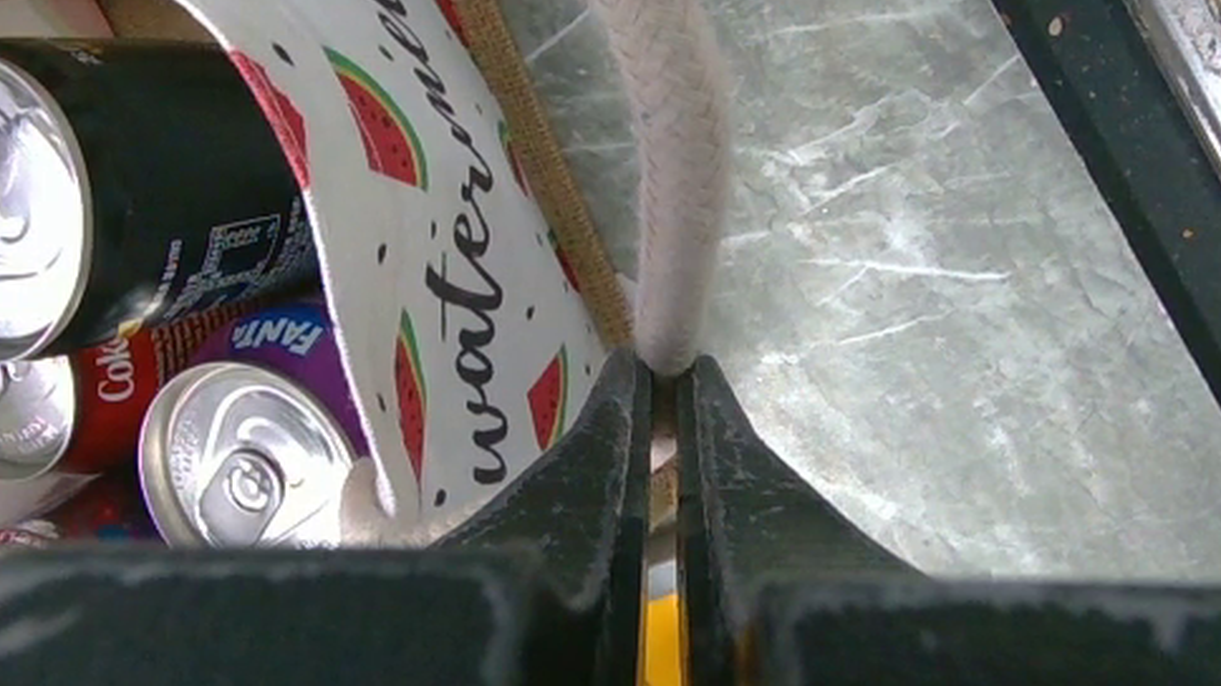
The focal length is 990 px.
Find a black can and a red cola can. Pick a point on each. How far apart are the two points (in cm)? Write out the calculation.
Black can: pixel (81, 195), depth ≈ 15.4 cm
Red cola can: pixel (13, 422), depth ≈ 21.4 cm
Gap across the image ≈ 7.0 cm
Depth gap = 21.4 - 15.4 = 6.0 cm
Distance = sqrt(gap across the image^2 + depth gap^2) = sqrt(7.0^2 + 6.0^2) = 9.2 cm
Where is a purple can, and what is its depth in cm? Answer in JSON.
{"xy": [256, 437], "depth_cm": 19.7}
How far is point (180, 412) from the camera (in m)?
0.201
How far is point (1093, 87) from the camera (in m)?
0.262
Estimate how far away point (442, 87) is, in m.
0.203
